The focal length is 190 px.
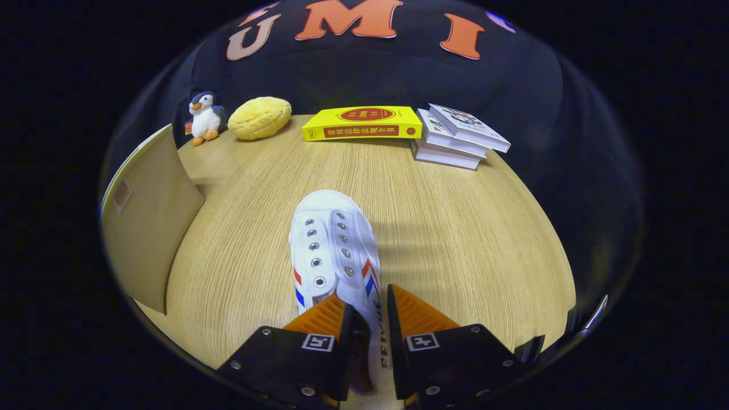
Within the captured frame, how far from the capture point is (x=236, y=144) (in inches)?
14.09

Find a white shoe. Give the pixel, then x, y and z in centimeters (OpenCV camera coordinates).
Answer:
[333,250], at (-2.7, 3.2, 13.1)

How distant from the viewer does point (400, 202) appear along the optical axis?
0.857 feet

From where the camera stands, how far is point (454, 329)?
0.219 ft

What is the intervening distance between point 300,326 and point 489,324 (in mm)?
197

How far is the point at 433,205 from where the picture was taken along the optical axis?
0.860 feet

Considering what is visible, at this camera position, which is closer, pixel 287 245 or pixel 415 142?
pixel 287 245

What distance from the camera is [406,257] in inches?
7.95

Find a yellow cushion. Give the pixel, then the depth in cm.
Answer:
(259, 118), 31.6 cm

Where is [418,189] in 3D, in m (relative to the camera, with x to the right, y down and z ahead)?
(0.075, -0.042, 0.285)

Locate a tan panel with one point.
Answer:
(148, 222)

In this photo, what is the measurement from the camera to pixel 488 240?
0.744 feet

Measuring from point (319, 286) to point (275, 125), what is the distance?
1.403 feet

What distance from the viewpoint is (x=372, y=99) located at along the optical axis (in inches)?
20.49

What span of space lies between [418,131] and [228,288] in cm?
42.9

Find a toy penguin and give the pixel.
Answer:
[204,117]

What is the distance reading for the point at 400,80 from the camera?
454mm

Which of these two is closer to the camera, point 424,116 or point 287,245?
point 287,245

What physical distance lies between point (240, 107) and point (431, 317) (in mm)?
548

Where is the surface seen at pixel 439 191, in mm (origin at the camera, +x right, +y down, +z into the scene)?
(111, -39, 286)

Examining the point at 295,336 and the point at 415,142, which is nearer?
the point at 295,336

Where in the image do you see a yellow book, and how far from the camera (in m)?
(363, 123), 0.335 m

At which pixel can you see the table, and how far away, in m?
(455, 239), 0.224 m
